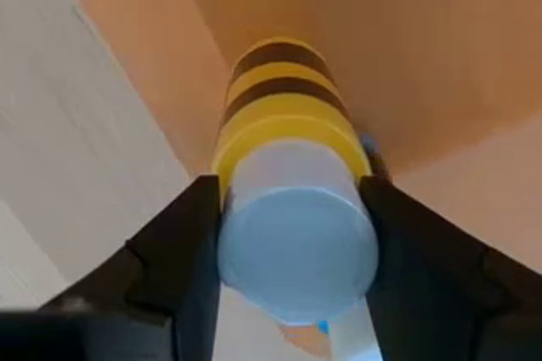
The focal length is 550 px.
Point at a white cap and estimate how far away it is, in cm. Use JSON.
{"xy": [299, 252], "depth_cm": 9.0}
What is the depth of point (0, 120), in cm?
20.9
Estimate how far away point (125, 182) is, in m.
0.220
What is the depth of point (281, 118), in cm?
11.1
